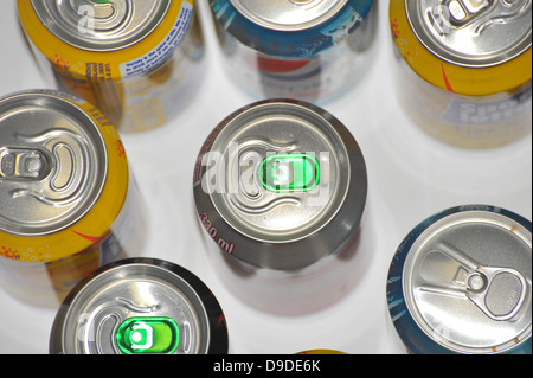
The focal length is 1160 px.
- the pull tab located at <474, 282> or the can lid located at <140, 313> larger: the can lid
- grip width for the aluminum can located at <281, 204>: 66mm
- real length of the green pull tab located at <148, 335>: 24mm
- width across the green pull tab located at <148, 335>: 13mm
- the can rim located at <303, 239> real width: 65mm
